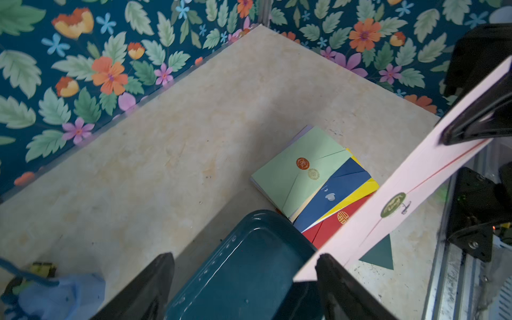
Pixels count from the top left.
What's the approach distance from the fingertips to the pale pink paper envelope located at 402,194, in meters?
That'd be 0.073 m.
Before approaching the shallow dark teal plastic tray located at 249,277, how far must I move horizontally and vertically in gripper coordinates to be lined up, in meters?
You'd move 0.002 m right and 0.219 m down.
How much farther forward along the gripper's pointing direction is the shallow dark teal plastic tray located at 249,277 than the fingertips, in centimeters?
Something like 12.8 cm.
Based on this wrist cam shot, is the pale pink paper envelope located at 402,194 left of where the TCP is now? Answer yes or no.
No
